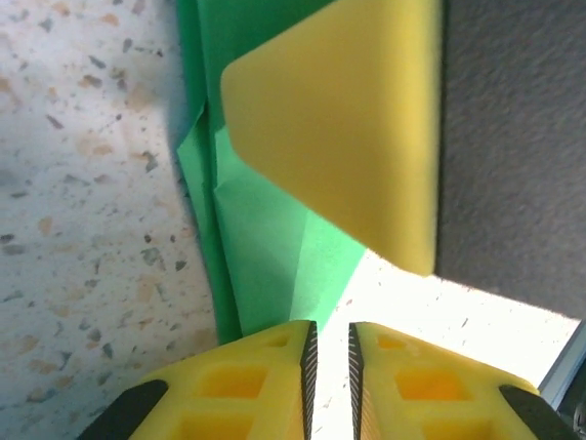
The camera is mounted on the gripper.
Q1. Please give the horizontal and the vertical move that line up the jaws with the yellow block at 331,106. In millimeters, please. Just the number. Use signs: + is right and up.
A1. [+0, +60]

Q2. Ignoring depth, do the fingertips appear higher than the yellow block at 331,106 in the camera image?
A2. no

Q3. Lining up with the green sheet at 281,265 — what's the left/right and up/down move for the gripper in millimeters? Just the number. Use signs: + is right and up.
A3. [-12, +15]

